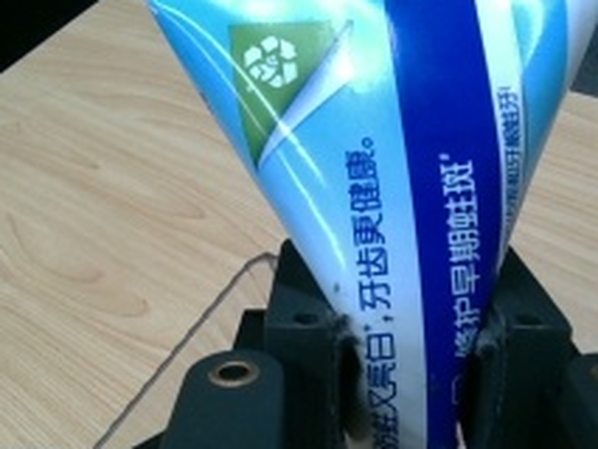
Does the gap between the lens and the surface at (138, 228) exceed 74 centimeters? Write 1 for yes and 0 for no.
0
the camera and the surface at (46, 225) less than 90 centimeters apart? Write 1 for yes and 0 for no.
1
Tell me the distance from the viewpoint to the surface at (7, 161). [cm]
approx. 43.8 centimeters
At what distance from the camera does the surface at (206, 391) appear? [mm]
approx. 69 millimeters
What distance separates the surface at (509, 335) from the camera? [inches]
approx. 2.9 inches
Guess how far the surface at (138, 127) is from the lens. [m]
approx. 0.426 meters
